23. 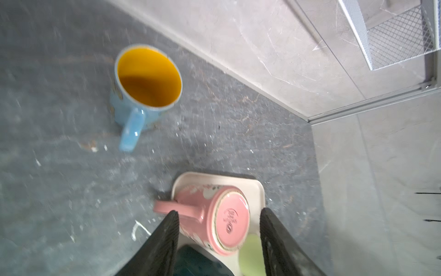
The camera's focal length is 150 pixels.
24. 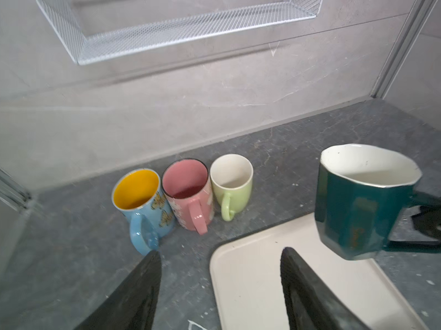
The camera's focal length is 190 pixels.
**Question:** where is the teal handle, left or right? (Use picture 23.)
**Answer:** Left.

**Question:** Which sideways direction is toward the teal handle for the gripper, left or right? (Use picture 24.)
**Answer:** Right.

